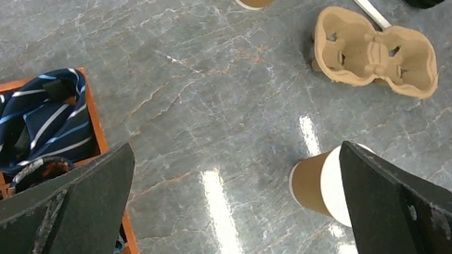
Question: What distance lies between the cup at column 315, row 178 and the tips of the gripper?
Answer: About 26.1 centimetres.

